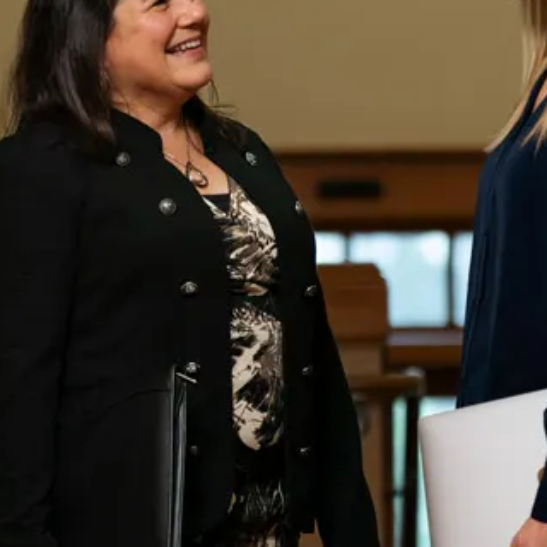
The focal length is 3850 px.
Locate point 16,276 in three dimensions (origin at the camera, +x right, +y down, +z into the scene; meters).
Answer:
(-0.26, 0.00, 3.87)

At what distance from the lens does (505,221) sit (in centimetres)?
374

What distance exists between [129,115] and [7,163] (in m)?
0.23

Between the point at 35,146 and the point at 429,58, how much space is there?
23.8 feet

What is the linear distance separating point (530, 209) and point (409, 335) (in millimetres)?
8091

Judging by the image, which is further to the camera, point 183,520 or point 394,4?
point 394,4

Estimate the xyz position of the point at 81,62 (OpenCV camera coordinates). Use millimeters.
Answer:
(-204, -224, 4094)

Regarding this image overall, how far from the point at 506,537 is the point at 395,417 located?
830cm

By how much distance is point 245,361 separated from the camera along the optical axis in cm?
408

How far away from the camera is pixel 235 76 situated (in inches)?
434

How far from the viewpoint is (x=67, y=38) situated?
13.5 feet

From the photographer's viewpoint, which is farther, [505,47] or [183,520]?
[505,47]

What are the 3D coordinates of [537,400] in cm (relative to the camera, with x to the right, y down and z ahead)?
(25, 12, 370)

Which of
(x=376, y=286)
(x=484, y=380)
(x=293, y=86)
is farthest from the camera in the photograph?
(x=293, y=86)

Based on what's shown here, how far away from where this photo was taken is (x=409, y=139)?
11.2 metres

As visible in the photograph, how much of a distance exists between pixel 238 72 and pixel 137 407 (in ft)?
23.6

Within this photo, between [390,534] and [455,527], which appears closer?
[455,527]

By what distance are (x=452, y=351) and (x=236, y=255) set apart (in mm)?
7690

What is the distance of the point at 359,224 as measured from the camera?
1149cm

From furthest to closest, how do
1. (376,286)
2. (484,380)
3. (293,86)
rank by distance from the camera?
(293,86), (376,286), (484,380)

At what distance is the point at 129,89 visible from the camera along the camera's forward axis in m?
4.15

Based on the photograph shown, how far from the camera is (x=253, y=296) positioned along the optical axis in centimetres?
411

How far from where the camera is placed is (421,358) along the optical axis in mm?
11724
